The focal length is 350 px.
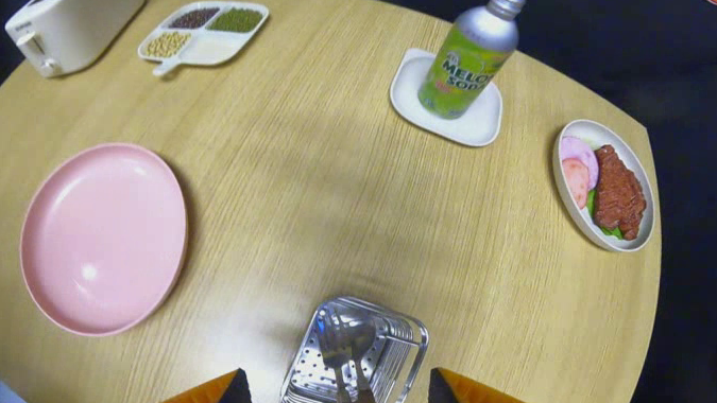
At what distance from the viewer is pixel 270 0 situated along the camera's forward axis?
43.4cm

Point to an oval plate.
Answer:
(603, 185)

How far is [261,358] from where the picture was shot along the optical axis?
10.14 inches

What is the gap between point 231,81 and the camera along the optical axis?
36.5 centimetres

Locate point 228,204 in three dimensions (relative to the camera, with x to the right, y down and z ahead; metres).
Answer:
(-0.121, 0.001, 0.311)

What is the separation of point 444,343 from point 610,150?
0.367 meters

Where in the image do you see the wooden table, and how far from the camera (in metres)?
(302, 162), 0.338 metres

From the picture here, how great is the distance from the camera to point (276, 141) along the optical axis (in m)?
0.343

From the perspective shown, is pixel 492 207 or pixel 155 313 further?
pixel 492 207

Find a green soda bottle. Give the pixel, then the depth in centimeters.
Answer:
(474, 55), 27.0 centimeters

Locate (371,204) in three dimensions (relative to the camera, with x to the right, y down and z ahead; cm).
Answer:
(1.2, 0.3, 33.1)

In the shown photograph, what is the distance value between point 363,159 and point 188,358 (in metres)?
0.274

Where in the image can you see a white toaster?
(77, 14)

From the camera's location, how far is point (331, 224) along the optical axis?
318 millimetres

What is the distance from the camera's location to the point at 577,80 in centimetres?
55.1

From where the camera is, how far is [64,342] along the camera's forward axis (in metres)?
0.224

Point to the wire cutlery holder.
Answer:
(310, 379)

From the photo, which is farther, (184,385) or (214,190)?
(214,190)

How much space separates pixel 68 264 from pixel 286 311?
0.764 ft

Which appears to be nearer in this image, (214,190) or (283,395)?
(283,395)

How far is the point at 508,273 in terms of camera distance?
12.75 inches

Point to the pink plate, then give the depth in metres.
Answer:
(103, 238), 0.271 metres

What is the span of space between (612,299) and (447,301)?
0.772 feet
